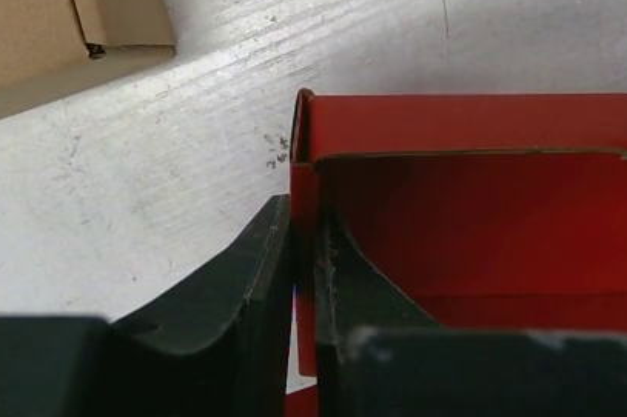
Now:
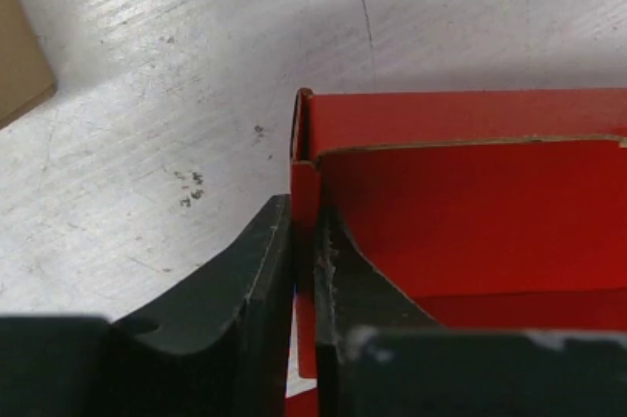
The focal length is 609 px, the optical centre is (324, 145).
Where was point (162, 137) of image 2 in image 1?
[257, 103]
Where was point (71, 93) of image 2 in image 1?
[187, 57]
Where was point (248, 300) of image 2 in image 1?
on the gripper
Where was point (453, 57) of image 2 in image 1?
[524, 52]
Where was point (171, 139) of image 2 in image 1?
[265, 105]
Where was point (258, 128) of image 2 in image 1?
hidden
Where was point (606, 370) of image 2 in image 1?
on the gripper
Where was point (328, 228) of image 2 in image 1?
on the gripper
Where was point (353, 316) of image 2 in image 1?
on the gripper
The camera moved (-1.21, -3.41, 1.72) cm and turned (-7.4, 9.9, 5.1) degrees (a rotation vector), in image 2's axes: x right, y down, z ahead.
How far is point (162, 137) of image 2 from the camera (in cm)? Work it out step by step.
Match in image 1: (257, 103)
Lens distortion: small
Corrected for the turn = (257, 103) rotated by (7.4, -9.9, -5.1) degrees = (138, 31)
Shift in y = 31 - 137 = -106 px
Pixels from centre = 31 - 145 = -114 px
Depth = (focal length * move down - pixels from centre * move ahead) / shift = (609 * (-3.41) - (-114) * 1.72) / (-106) = (-2076.69 - (-196.08)) / (-106) = -1880.61 / (-106) = 17.7 cm
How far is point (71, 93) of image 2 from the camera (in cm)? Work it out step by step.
Match in image 1: (187, 57)
Lens distortion: small
Corrected for the turn = (187, 57) rotated by (7.4, -9.9, -5.1) degrees = (53, -14)
Shift in y = -14 - 93 = -107 px
Pixels from centre = -14 - 145 = -159 px
Depth = (focal length * move down - pixels from centre * move ahead) / shift = (609 * (-3.41) - (-159) * 1.72) / (-107) = (-2076.69 - (-273.48)) / (-107) = -1803.21 / (-107) = 16.9 cm
